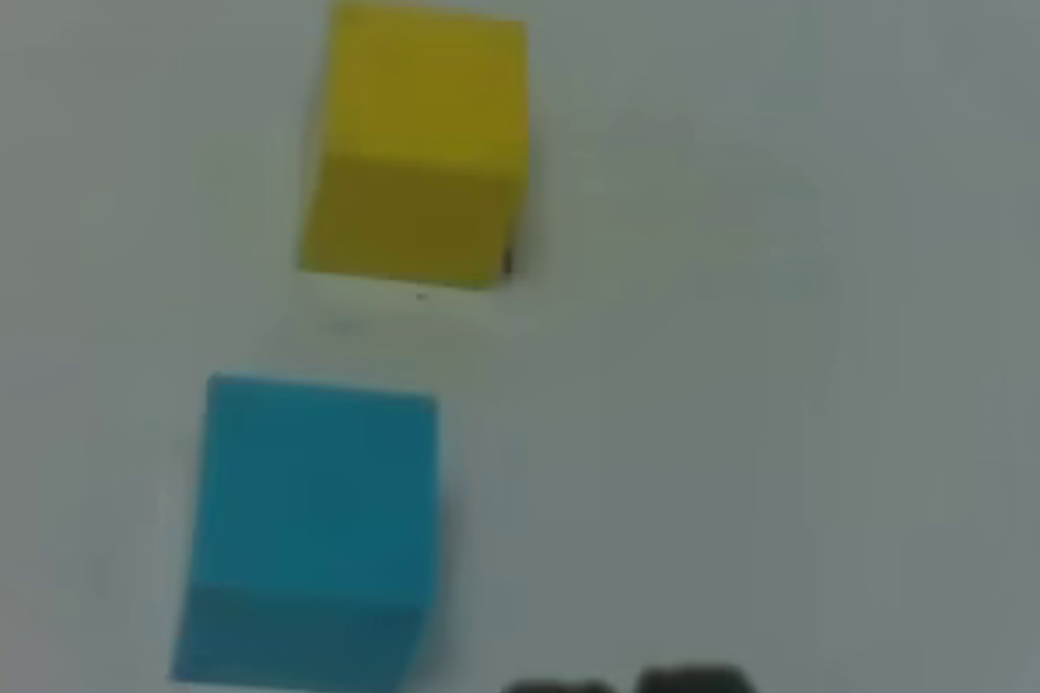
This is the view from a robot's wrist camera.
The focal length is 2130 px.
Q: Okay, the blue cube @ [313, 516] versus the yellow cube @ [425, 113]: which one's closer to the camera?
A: blue cube
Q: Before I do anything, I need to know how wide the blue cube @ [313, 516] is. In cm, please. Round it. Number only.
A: 4
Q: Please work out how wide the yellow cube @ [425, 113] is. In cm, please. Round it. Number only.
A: 4
